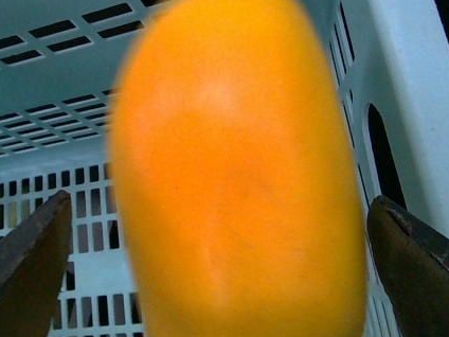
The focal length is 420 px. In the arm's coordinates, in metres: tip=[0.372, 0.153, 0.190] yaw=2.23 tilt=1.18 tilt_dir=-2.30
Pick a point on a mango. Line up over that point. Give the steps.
Mango: at (236, 194)
Spot straight below the gripper: (216, 208)
Gap right in the image ≈ 0.007 m
Gap up in the image ≈ -0.002 m
Image right, in the arm's axes = (cos(yaw), sin(yaw)) = (cos(2.23), sin(2.23)) = (-0.612, 0.790)
Image up, in the arm's axes = (-sin(yaw), cos(yaw)) = (-0.790, -0.612)
Move = gap right * image right + gap up * image up = 0.007 * (-0.612, 0.790) + (-0.002) * (-0.790, -0.612) = (-0.003, 0.007) m
Goal = tip + move = (0.372, 0.153) + (-0.003, 0.007) = (0.369, 0.160) m
Distance to move = sqrt((-0.003)^2 + 0.007^2) = 0.008 m
Lined up to begin with (within 0.02 m)? 0.008 < 0.02, so yes
